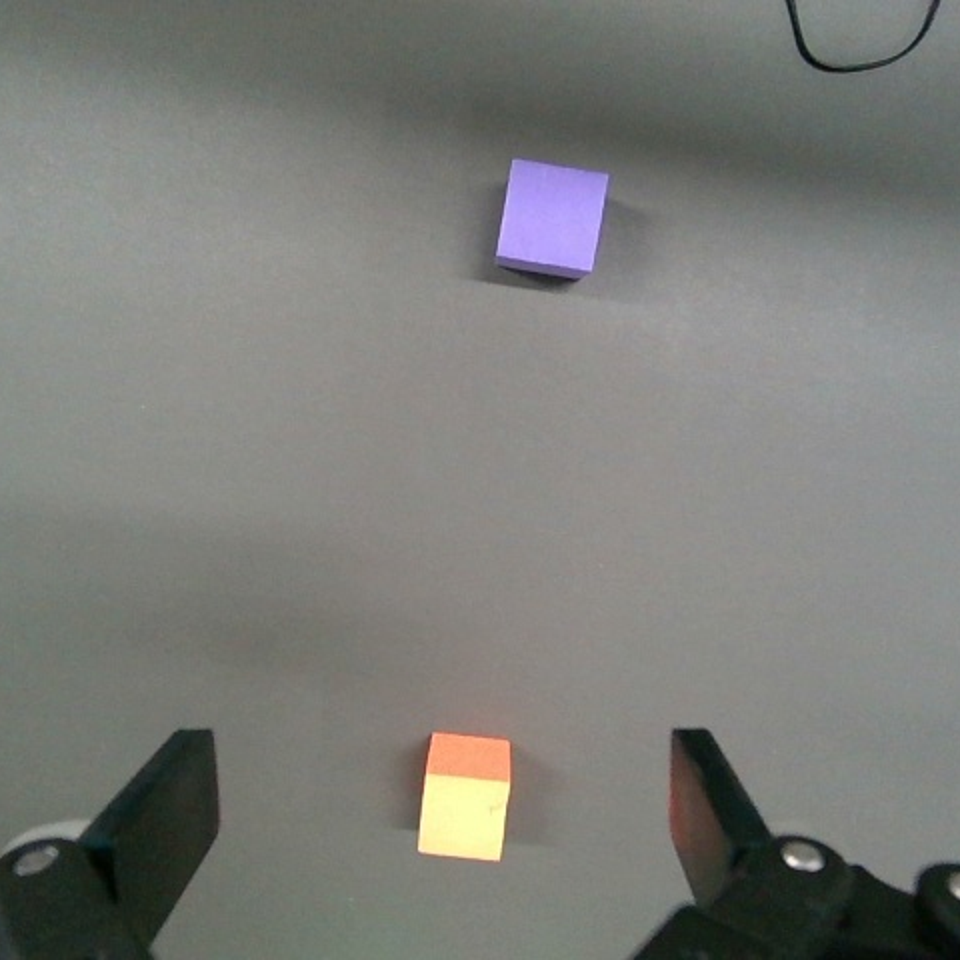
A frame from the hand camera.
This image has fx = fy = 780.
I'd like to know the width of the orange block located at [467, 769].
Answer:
2.3 inches wide.
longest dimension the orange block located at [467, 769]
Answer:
It comes to about 3.3 inches.
